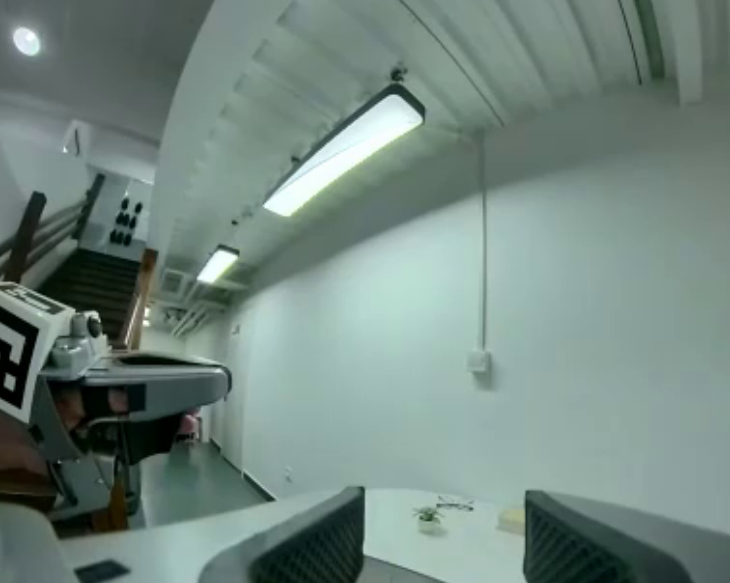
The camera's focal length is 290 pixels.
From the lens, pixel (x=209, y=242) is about 3.34 metres away.
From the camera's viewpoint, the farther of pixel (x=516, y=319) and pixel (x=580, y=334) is pixel (x=516, y=319).
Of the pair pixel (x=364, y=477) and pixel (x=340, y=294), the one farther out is pixel (x=340, y=294).
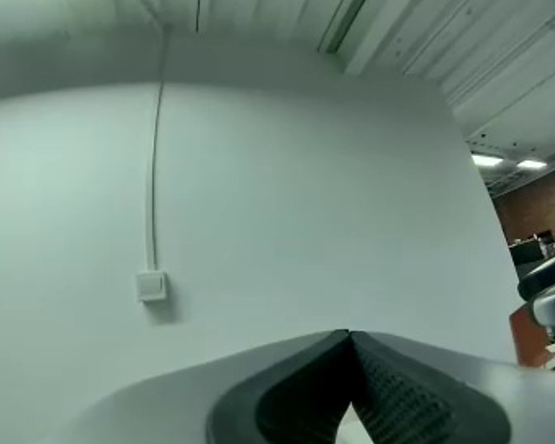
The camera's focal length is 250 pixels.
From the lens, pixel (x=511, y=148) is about 2.77 metres away.
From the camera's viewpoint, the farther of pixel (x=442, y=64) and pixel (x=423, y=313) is pixel (x=442, y=64).
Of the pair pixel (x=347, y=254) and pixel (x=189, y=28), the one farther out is pixel (x=189, y=28).
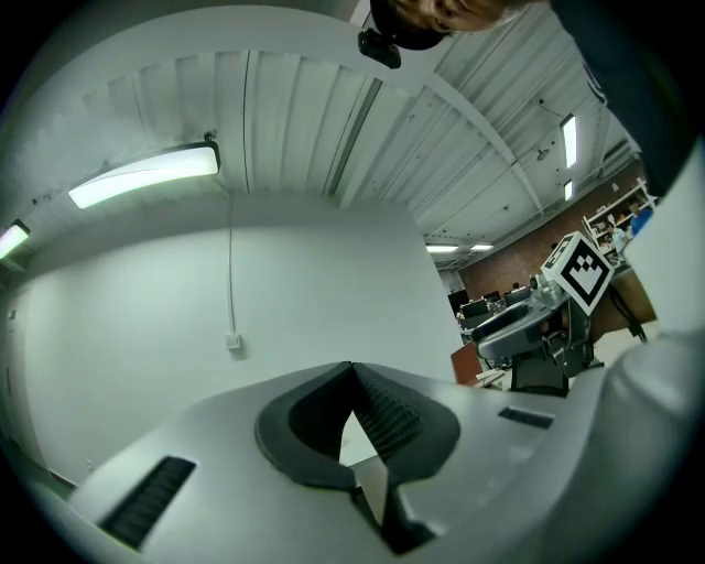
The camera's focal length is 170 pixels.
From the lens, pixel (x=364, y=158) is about 1.15 metres away.
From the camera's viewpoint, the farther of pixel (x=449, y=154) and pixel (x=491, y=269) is pixel (x=491, y=269).
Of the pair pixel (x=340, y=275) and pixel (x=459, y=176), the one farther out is pixel (x=459, y=176).
